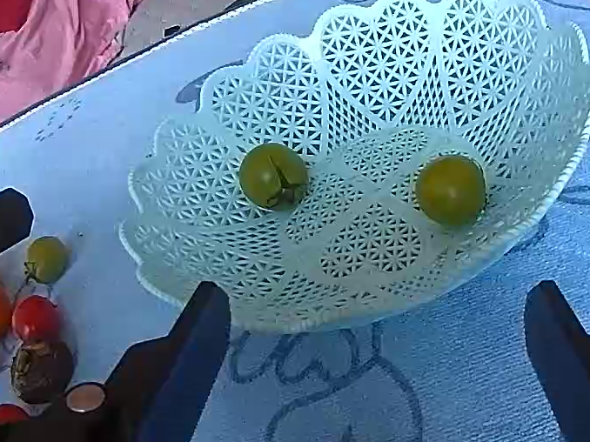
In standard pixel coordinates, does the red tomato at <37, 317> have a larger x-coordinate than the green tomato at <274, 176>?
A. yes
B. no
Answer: B
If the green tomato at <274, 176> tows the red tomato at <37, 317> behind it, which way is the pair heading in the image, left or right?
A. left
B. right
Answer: B
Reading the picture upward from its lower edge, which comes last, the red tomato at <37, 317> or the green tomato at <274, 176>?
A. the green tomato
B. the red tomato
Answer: A
